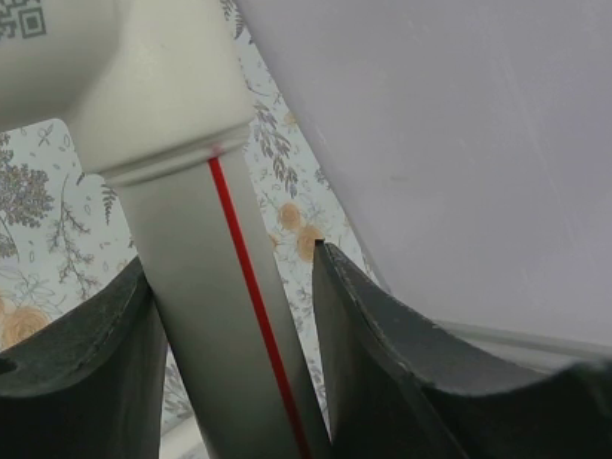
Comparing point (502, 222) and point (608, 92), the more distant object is point (502, 222).
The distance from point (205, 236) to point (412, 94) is 0.456 meters.
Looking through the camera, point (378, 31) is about 0.508 meters away.
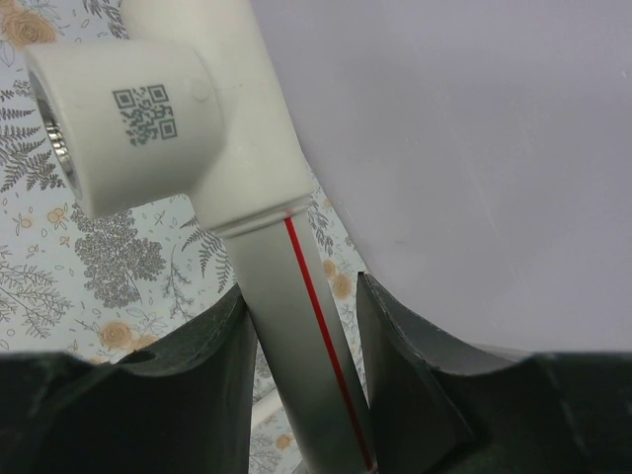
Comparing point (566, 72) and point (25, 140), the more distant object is point (25, 140).
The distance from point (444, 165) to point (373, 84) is 0.130 meters.
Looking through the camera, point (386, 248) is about 0.623 meters away.
